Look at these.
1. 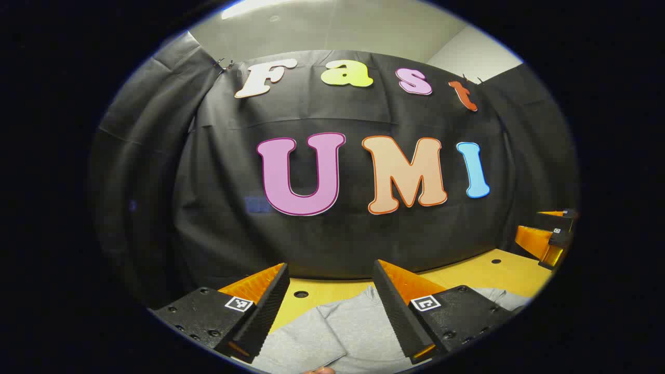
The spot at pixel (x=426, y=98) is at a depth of 0.601 m.
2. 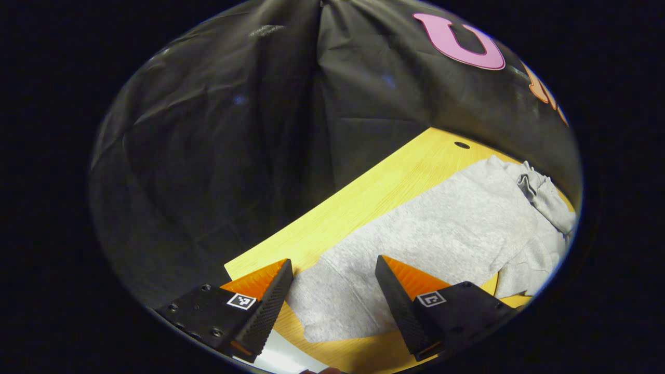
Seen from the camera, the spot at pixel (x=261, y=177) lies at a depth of 0.457 m.
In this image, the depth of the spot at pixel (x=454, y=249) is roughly 0.136 m.
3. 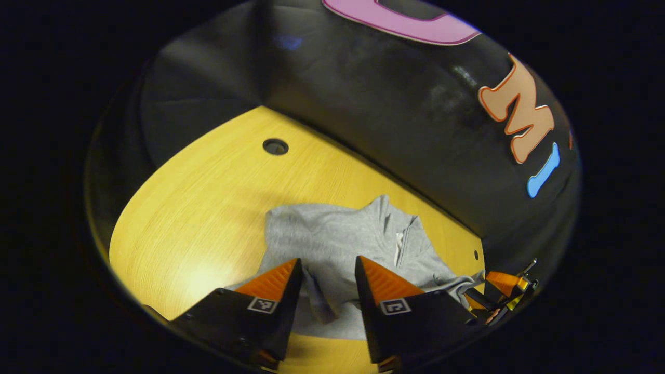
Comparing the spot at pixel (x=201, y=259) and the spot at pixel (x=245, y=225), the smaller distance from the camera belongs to the spot at pixel (x=201, y=259).
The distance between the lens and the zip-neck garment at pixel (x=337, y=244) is 0.217 m.
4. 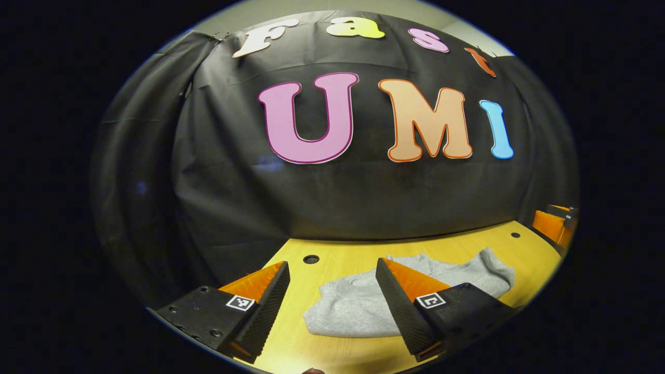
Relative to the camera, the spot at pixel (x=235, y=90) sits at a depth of 0.432 m.
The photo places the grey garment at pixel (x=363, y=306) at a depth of 0.256 m.
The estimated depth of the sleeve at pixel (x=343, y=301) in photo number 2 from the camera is 0.111 m.
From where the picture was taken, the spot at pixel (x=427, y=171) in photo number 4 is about 0.456 m away.
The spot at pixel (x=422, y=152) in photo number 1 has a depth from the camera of 0.572 m.
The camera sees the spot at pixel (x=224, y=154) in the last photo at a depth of 0.484 m.
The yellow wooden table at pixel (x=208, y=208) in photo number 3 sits 0.181 m from the camera.
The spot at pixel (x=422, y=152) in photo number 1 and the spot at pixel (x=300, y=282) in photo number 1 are 0.762 m apart.
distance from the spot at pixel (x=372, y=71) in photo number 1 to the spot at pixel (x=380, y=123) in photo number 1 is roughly 0.371 m
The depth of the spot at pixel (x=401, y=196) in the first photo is 0.568 m.
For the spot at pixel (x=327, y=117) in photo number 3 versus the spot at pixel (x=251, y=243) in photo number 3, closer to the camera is the spot at pixel (x=251, y=243) in photo number 3.
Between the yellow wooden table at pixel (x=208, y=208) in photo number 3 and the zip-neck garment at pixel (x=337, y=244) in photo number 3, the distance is 0.191 m.
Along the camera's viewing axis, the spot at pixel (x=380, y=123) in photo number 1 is 0.589 m out.
